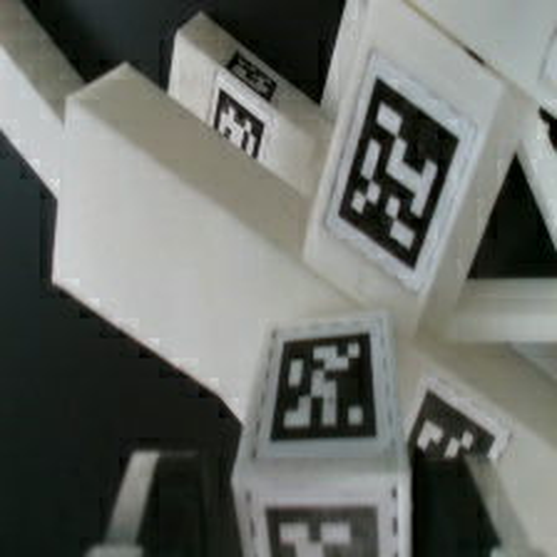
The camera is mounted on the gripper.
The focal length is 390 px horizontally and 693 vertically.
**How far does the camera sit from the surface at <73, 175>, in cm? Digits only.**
9.8

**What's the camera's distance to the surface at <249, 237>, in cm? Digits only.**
9.8

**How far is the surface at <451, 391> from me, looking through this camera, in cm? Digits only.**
10.1

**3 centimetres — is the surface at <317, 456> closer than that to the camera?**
No

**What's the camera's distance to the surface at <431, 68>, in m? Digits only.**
0.084

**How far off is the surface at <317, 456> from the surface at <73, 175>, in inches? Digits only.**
2.8

